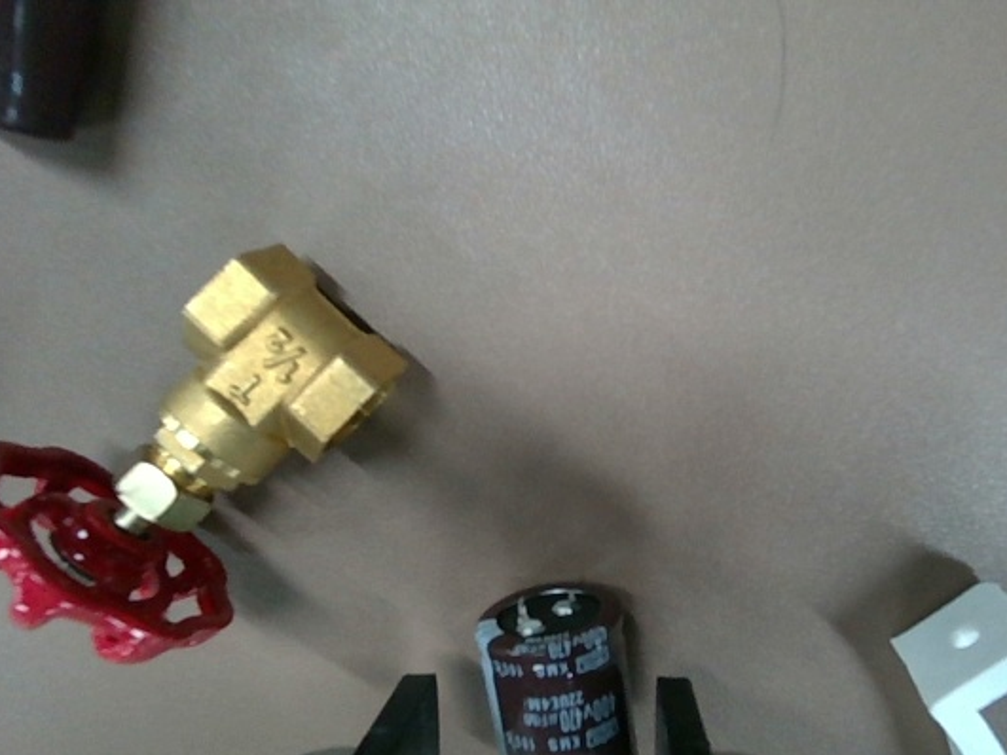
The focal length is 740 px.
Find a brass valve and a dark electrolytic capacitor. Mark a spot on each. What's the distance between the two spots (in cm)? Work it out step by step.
Brass valve: pixel (281, 389), depth ≈ 13.1 cm
Dark electrolytic capacitor: pixel (562, 710), depth ≈ 14.0 cm
Offset in the image plane ≈ 7.8 cm
Depth offset = 14.0 - 13.1 = 0.9 cm
Total distance = √(offset in the image plane² + depth offset²) = √(7.8² + 0.9²) = 7.9 cm
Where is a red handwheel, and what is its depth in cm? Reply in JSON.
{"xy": [99, 556], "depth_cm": 13.1}
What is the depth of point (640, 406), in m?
0.153
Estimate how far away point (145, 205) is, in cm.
14.6
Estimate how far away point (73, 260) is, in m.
0.149
